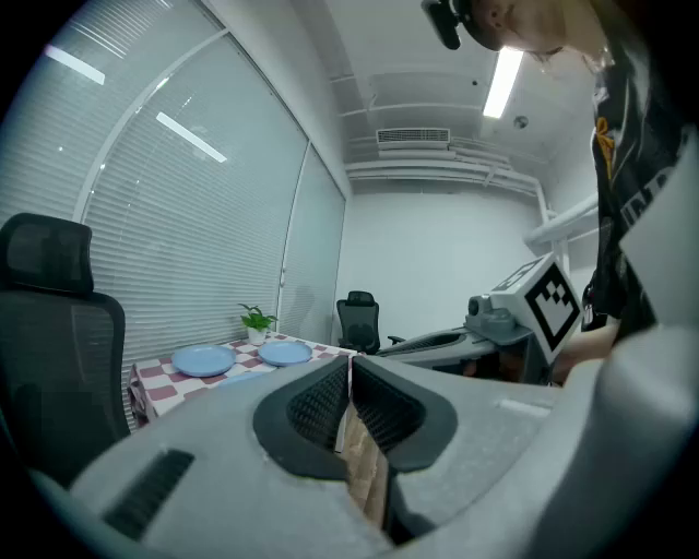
How far does the plates located at (203,359) sit from the point at (328,210)?
~178.3 centimetres

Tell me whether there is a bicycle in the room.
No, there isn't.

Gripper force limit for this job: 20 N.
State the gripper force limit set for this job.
20 N

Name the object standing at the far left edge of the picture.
It is a black office chair with a headrest.

which is nearer, the plates located at (203,359) or the point at (347,275)
the plates located at (203,359)

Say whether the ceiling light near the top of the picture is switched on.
Yes, the ceiling light is glowing brightly.

How far from the point at (199,236) is the point at (450,356)?
~91.1 centimetres

